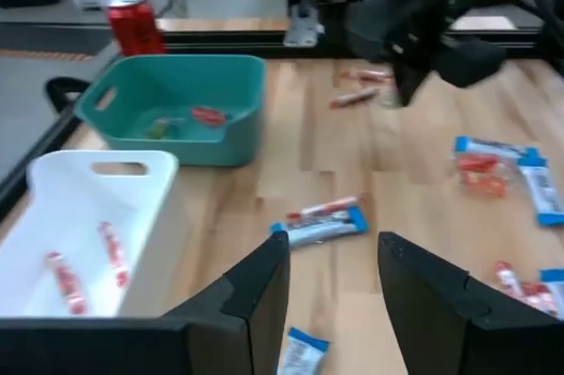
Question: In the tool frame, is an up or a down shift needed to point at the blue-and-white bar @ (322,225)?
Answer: down

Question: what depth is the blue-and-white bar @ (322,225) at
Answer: 34.6 centimeters

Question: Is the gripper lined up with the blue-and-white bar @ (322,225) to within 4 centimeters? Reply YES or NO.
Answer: NO

